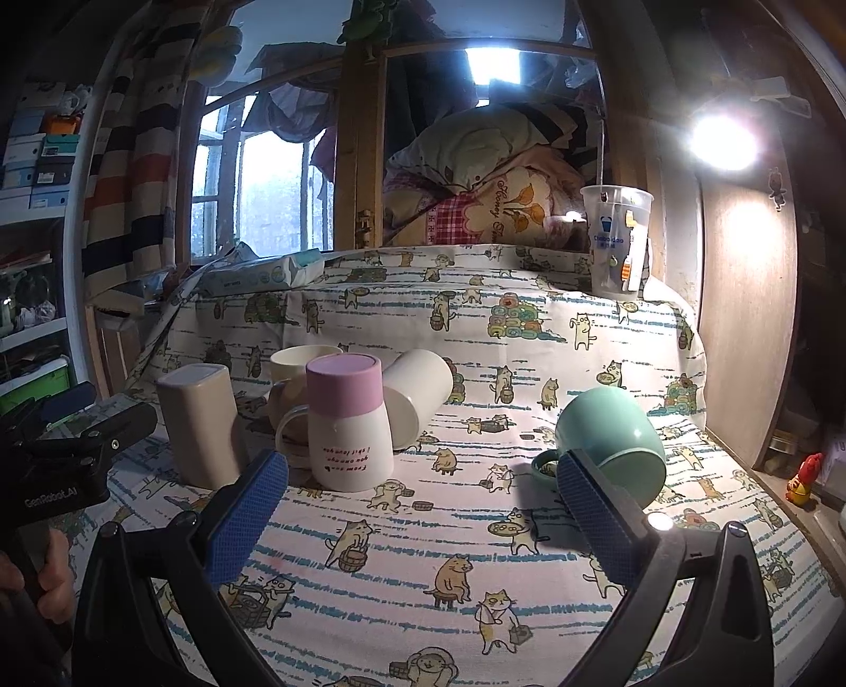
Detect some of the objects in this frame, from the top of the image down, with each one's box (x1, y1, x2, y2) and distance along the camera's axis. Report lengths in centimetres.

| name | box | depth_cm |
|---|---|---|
| beige cup | [267, 345, 343, 445] | 30.1 |
| white cup | [383, 349, 453, 450] | 33.5 |
| pink and white mug | [276, 353, 394, 492] | 24.8 |
| beige cup | [155, 363, 249, 489] | 21.9 |
| mint green mug | [532, 386, 666, 508] | 21.7 |

